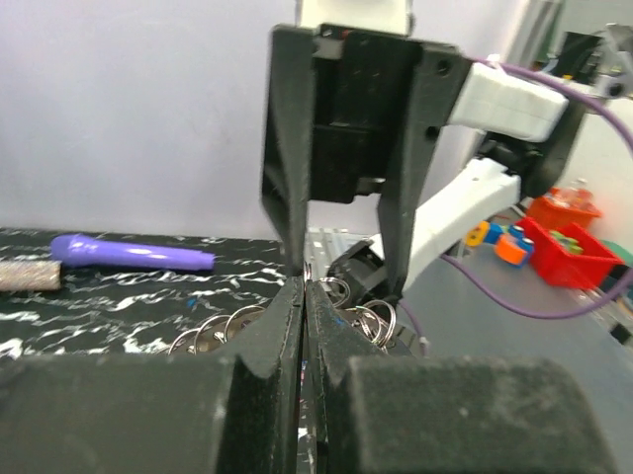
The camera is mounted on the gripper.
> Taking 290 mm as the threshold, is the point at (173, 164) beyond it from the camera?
Yes.
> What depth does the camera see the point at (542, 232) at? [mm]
It's 757 mm away.
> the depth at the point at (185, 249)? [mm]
It's roughly 668 mm from the lens.
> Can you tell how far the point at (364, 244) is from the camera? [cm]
Estimated at 47.7 cm.
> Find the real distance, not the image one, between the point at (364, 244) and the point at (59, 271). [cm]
It's about 42.5 cm.
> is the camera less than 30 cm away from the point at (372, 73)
Yes.
